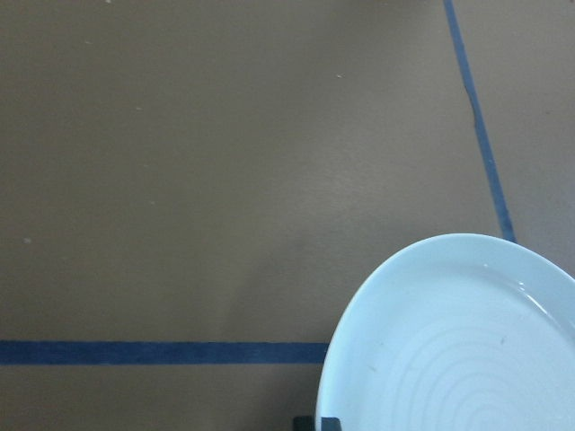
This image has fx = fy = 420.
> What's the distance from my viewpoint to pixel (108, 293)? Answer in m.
Close to 0.183 m.
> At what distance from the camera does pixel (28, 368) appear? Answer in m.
Depth: 0.164 m.
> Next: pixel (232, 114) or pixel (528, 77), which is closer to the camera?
Closer: pixel (232, 114)
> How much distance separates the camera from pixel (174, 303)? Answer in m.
0.192 m from the camera.
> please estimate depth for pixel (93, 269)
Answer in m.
Roughly 0.186 m from the viewpoint.
